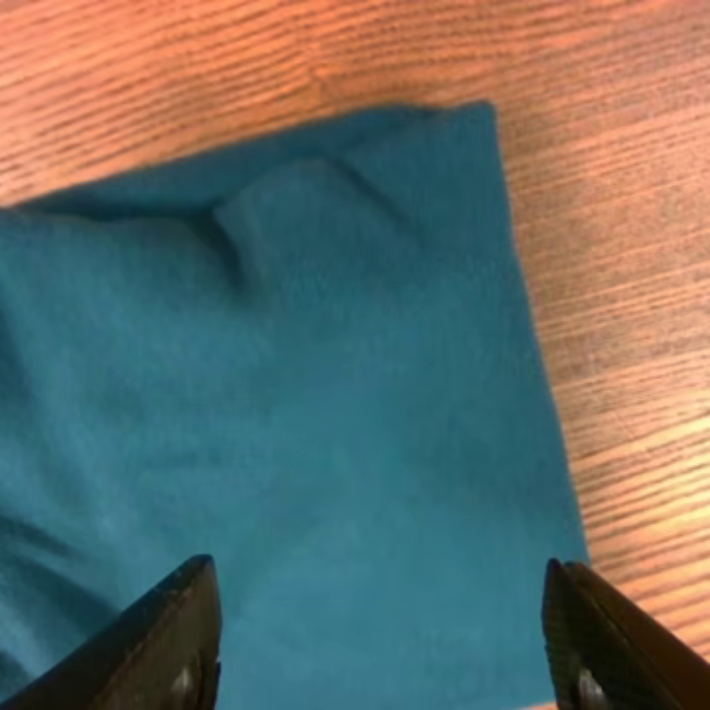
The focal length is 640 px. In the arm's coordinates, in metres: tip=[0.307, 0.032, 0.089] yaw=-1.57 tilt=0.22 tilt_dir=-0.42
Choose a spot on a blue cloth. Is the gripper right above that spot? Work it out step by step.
Blue cloth: at (137, 373)
Going straight down, the gripper lands at: (367, 396)
Gap right in the picture ≈ -0.065 m
Gap up in the picture ≈ 0.008 m
Picture right, in the arm's axes = (cos(yaw), sin(yaw)) = (cos(-1.57), sin(-1.57)) = (0.001, -1.000)
Picture up, in the arm's axes = (-sin(yaw), cos(yaw)) = (1.000, 0.001)
Move = gap right × picture right + gap up × picture up = -0.065 × (0.001, -1.000) + 0.008 × (1.000, 0.001) = (0.008, 0.065) m
Goal = tip + move = (0.307, 0.032) + (0.008, 0.065) = (0.315, 0.097) m
Length of the move = √(0.008² + 0.065²) = 0.065 m
Lined up (within 0.02 m)? 0.065 ≥ 0.02, so no
